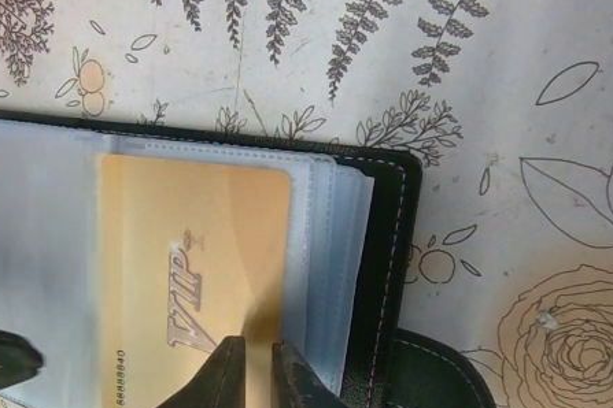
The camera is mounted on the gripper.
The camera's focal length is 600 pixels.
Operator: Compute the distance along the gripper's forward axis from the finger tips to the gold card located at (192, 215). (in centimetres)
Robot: 3.1 centimetres
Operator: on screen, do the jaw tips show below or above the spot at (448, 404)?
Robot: above
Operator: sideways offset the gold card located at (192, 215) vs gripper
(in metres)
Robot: 0.017 metres to the left
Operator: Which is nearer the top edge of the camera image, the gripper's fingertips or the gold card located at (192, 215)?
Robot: the gold card located at (192, 215)
